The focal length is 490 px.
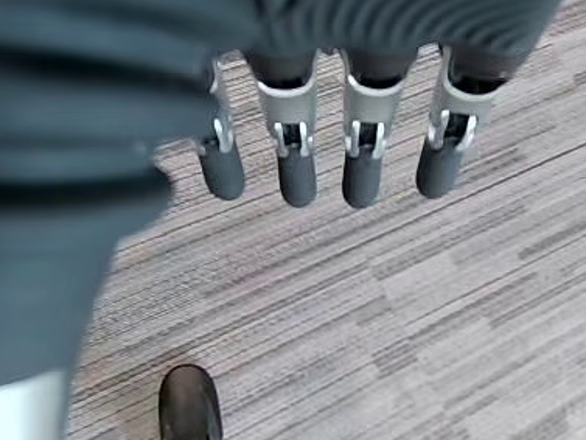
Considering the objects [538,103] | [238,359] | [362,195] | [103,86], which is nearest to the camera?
[103,86]

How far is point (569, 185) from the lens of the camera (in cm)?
78.9

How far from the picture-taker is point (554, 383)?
2.286 ft

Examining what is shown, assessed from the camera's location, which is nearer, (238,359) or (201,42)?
(201,42)

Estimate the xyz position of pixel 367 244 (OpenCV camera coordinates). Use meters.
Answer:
(0.111, 0.037, 0.718)

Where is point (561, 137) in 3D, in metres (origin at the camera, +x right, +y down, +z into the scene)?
(0.445, -0.135, 0.810)

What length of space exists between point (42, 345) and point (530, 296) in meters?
0.776

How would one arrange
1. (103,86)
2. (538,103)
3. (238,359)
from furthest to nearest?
(538,103) → (238,359) → (103,86)

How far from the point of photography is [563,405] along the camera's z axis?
0.690 meters

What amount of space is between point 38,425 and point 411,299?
0.665m

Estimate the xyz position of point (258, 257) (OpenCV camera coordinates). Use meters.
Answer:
(-0.048, 0.053, 0.692)

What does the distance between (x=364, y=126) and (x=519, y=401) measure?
26.40 inches

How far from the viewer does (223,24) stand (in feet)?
0.238

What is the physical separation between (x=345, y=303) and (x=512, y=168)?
35.4cm

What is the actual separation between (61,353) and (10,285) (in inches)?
0.64

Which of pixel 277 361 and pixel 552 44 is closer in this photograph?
pixel 277 361

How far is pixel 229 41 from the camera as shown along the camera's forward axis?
0.076 metres

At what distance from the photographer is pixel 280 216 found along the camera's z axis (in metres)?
0.709

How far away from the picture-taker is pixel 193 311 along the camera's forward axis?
661mm

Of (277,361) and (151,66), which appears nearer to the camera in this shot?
(151,66)

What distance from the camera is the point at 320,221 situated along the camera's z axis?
71.7 cm

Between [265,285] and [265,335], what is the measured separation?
0.069 metres

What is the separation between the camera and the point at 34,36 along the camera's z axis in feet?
0.193
